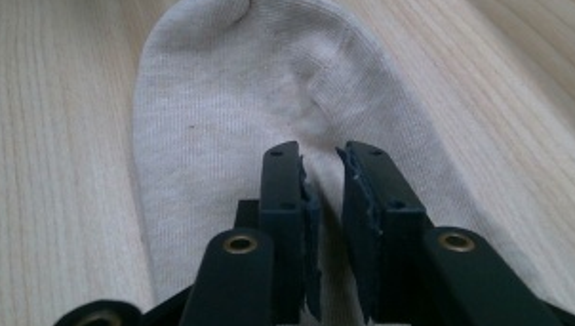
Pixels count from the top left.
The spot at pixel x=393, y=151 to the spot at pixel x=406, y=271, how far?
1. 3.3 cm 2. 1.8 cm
1. 3.3 cm
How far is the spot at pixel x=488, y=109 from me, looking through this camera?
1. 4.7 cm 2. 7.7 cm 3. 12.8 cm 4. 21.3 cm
3. 12.8 cm
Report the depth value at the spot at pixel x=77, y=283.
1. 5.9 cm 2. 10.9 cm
2. 10.9 cm
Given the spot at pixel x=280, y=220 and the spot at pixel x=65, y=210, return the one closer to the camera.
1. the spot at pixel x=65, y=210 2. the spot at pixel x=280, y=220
2. the spot at pixel x=280, y=220
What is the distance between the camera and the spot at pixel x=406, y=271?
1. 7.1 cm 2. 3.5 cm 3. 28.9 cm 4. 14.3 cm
1. 7.1 cm
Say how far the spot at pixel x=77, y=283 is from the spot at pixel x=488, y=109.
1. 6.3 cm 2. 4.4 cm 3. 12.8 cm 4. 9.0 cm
3. 12.8 cm
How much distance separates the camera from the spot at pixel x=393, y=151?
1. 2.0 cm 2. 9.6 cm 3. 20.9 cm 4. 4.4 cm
2. 9.6 cm
